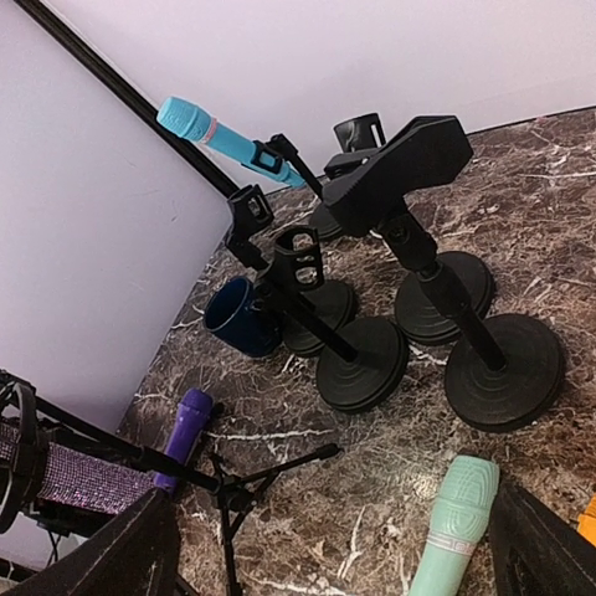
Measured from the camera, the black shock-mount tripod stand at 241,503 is 16 inches away.
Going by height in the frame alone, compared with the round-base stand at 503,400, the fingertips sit lower.
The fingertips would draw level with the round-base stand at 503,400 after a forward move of 7 inches.
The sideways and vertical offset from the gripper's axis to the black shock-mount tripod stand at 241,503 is 4 inches to the left and 11 inches down.
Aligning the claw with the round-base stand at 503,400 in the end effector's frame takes 5 inches to the right and 5 inches down.
